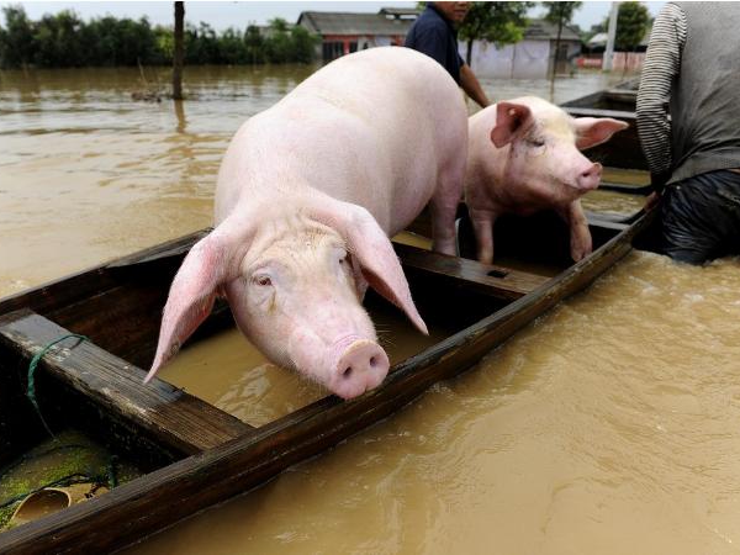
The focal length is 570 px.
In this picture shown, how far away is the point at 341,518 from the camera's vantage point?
81.6 inches

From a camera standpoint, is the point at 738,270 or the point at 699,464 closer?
the point at 699,464

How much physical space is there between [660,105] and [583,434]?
10.1 ft

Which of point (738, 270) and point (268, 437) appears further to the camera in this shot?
point (738, 270)

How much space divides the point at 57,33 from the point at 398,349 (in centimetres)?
4550

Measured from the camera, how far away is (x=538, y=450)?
8.08ft

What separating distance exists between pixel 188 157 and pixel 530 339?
784 centimetres

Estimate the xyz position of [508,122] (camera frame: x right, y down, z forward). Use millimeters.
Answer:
(1000, -1120, 4172)

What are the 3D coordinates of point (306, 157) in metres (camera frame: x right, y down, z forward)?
(-0.30, -0.56, 2.64)

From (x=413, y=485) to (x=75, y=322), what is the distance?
1941mm

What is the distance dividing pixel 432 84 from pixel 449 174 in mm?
682

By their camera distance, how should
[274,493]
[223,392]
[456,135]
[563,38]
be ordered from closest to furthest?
[274,493], [223,392], [456,135], [563,38]

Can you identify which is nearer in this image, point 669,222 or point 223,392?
point 223,392

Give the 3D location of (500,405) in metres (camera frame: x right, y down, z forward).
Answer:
(0.62, 0.61, 2.76)

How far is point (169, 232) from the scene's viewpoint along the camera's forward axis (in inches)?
229

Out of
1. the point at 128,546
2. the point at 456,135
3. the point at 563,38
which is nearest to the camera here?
the point at 128,546

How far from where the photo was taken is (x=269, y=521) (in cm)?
202

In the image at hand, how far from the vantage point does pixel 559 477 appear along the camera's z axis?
231 cm

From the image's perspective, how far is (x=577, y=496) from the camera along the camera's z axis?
2214 millimetres

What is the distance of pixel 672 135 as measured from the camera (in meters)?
4.81

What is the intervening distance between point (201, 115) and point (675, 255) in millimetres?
13426

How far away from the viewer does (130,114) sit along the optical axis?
15.2 meters

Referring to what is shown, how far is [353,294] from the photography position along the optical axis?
2.12 meters
